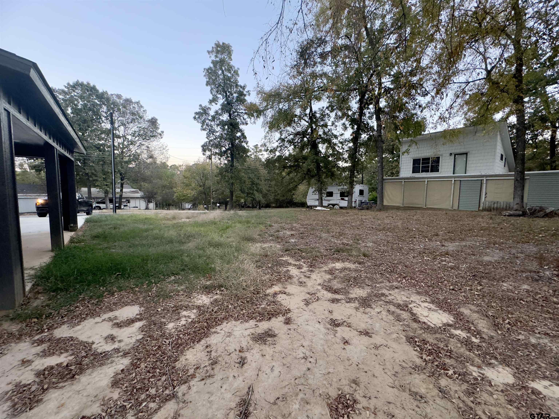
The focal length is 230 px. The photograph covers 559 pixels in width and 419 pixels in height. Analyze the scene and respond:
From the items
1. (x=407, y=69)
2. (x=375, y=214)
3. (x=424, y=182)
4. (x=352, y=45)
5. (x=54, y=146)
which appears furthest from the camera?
(x=424, y=182)

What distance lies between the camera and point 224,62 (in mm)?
20844

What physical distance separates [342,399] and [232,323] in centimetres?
130

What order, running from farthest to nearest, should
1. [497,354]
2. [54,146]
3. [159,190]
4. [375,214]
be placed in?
[159,190] → [375,214] → [54,146] → [497,354]

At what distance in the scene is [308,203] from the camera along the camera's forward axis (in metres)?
22.4

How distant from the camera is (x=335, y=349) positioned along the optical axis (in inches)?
81.3

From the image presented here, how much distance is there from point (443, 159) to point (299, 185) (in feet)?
35.2

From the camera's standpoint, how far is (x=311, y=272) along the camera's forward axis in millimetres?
4035

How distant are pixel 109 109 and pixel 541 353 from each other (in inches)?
1368

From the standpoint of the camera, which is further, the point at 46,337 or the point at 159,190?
the point at 159,190

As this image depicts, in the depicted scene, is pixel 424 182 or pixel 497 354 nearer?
pixel 497 354

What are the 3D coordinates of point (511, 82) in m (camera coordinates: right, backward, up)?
(6.91, -6.92, 3.80)

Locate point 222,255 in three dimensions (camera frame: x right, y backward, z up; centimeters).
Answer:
(-117, -476, -94)

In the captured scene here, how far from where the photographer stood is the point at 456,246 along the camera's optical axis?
17.4 feet

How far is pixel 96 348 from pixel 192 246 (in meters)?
3.32

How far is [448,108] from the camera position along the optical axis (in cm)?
560

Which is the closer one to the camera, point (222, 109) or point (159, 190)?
point (222, 109)

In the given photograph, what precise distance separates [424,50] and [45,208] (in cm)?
1618

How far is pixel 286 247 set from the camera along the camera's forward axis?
18.7ft

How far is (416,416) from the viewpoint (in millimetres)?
1437

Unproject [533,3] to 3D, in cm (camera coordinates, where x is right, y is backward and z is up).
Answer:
(415, -379, 336)

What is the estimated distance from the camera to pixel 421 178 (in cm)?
1552

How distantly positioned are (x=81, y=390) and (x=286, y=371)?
4.85 ft
